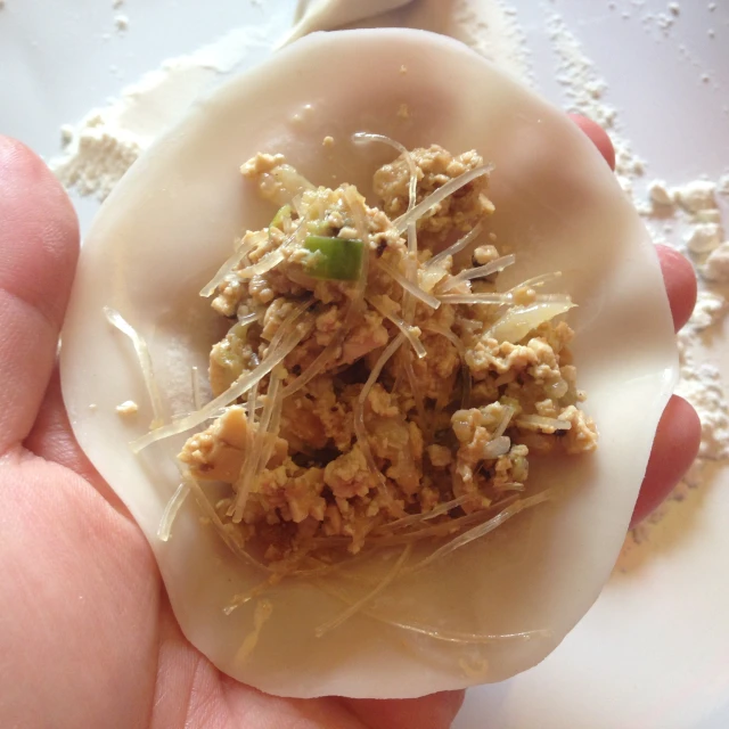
The straight-line distance between pixel (476, 132) and the round dumpling wrapper seen at (180, 330) is 54 mm.
Relative to the camera, the green vegetable piece seen at (334, 257) sits at a depth of 146 mm.
As the crow flies, the green vegetable piece seen at (334, 257) to pixel (707, 243) is 87 mm.
In camera coordinates, the round dumpling wrapper seen at (180, 330) has a depth of 165 mm.
The photo places pixel (66, 21) at a depth of 211 mm.
From pixel (66, 21) to pixel (437, 494) it is 118 mm.
The photo places pixel (437, 494) at a depth of 157 mm.
